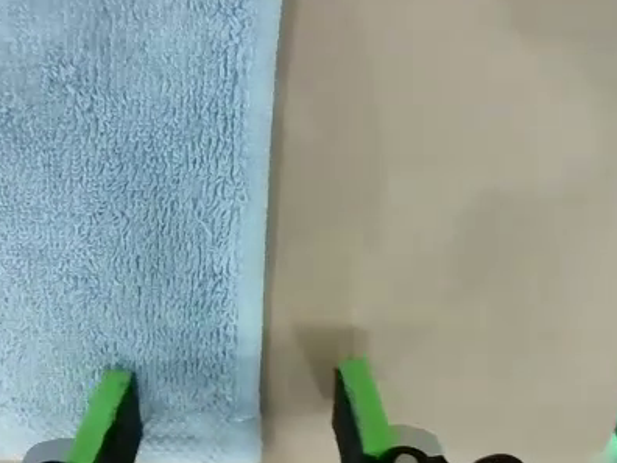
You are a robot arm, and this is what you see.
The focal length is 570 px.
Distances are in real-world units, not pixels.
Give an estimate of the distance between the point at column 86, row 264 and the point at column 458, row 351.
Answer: 4.2 inches
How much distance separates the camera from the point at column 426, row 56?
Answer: 5.3 inches
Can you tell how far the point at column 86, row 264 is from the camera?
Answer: 5.2 inches
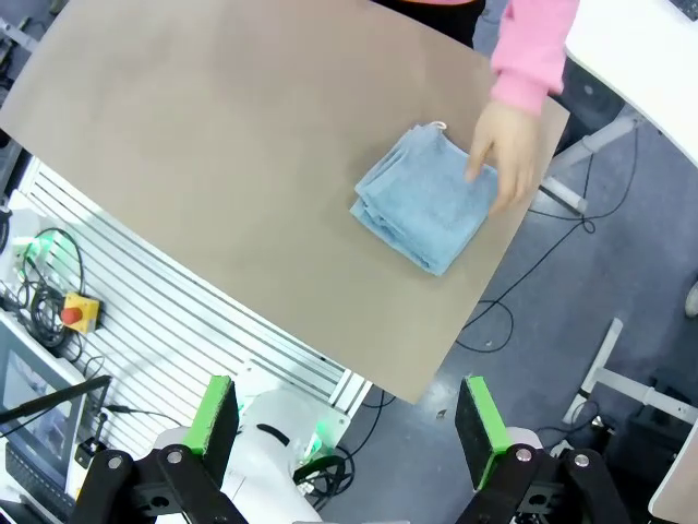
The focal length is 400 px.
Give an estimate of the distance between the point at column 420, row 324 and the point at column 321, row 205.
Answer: 9.7 inches
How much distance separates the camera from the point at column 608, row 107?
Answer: 42.1 inches
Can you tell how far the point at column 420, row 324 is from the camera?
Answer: 24.4 inches
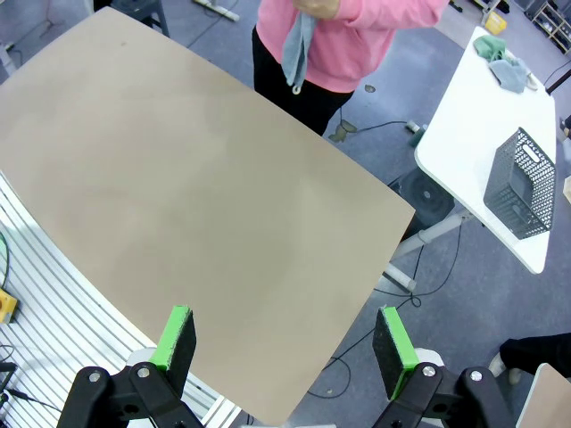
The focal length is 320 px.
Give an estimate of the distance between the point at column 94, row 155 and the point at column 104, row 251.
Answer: 9.2 inches
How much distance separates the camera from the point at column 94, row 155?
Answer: 25.4 inches
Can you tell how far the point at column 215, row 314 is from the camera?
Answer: 23.3 inches
